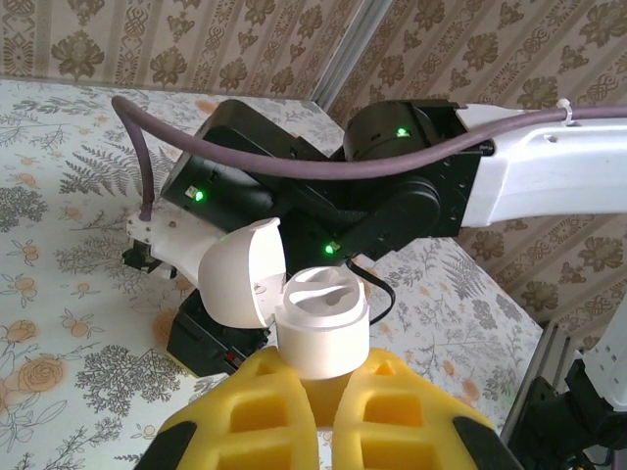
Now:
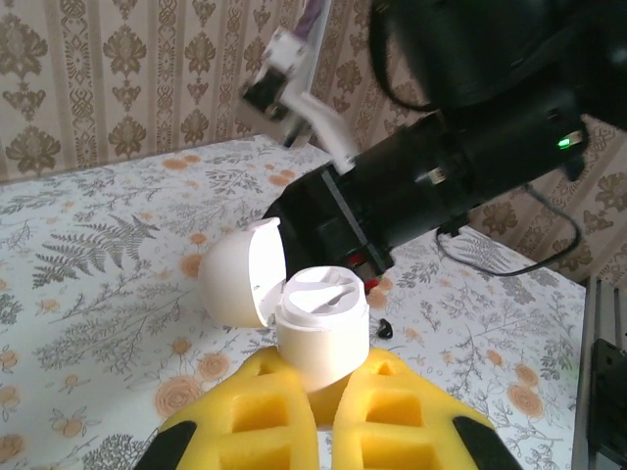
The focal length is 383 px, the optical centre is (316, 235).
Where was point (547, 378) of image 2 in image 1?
[487, 397]
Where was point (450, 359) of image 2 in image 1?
[411, 359]
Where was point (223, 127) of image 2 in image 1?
[259, 83]
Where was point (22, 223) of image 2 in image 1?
[56, 126]
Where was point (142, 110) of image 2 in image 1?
[189, 44]
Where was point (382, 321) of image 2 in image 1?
hidden
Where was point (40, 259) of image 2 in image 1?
[69, 167]
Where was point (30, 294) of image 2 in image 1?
[56, 198]
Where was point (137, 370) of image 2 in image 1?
[142, 294]
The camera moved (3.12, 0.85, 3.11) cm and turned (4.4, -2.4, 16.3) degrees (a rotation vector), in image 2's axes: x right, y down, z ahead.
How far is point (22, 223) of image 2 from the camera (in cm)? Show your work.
Same point in image 1: (56, 126)
Lens distortion: small
Corrected for the turn = (56, 126) rotated by (-4.4, 2.4, -16.3) degrees = (66, 231)
Shift in x = 66 - 22 = 44 px
Pixels from centre = 66 - 316 = -250 px
Depth = (focal length * move right - pixels from centre * move ahead) / shift = (383 * 3.12 - (-250) * 3.11) / 44 = (1194.96 - (-777.5)) / 44 = 1972.46 / 44 = 44.8 cm
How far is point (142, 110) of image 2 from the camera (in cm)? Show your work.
Same point in image 1: (189, 44)
Lens distortion: small
Corrected for the turn = (189, 44) rotated by (-4.4, 2.4, -16.3) degrees = (168, 120)
Shift in x = 168 - 142 = 26 px
Pixels from centre = 168 - 316 = -148 px
Depth = (focal length * move right - pixels from centre * move ahead) / shift = (383 * 3.12 - (-148) * 3.11) / 26 = (1194.96 - (-460.28)) / 26 = 1655.24 / 26 = 63.7 cm
